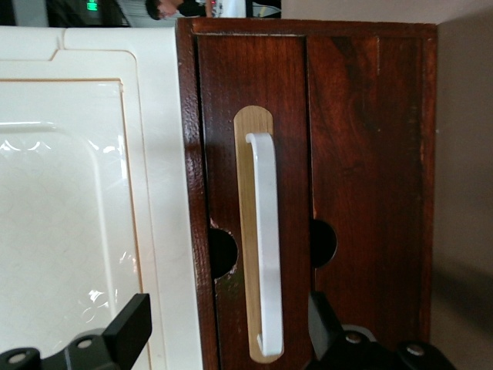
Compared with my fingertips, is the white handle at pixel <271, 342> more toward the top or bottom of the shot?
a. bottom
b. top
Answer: a
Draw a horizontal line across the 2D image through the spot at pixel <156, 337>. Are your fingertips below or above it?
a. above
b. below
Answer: a
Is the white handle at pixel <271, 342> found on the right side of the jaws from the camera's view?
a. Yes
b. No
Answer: a
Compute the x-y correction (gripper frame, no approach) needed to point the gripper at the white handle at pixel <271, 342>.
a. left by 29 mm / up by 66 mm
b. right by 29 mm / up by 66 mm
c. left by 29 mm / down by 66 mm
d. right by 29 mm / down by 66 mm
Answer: d
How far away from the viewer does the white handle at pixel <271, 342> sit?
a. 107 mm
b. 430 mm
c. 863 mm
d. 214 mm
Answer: d
